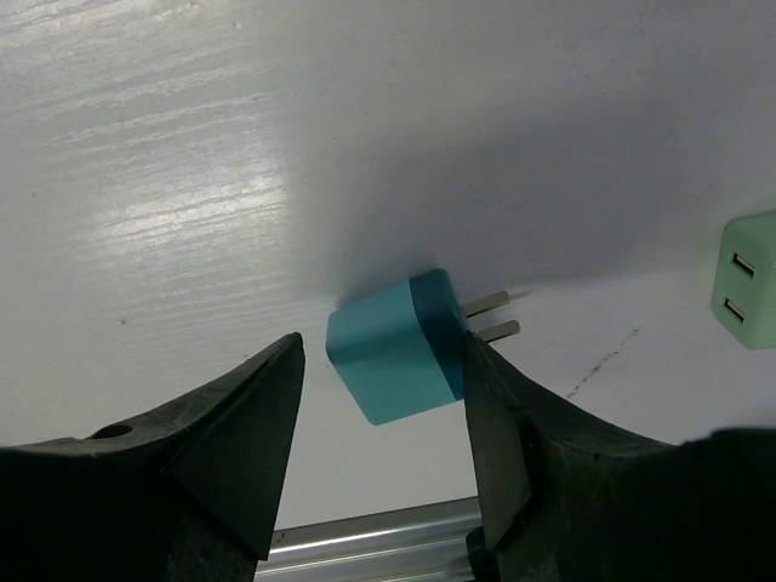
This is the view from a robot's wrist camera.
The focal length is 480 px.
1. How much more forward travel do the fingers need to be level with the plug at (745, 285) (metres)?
0.020 m
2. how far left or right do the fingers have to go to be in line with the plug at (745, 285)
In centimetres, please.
11.9 cm to the right
